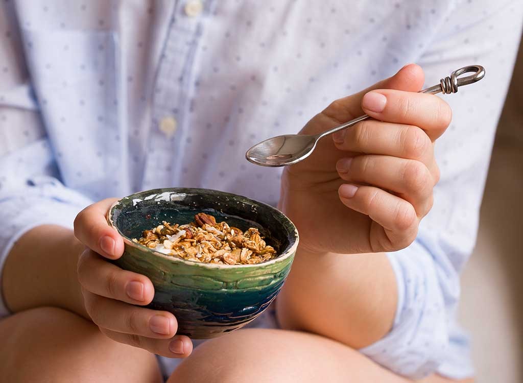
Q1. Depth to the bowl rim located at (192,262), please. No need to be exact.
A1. 48 centimetres.

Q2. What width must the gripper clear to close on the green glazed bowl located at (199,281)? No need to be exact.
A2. 11 centimetres.

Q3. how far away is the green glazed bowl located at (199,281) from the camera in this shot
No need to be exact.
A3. 48 centimetres.

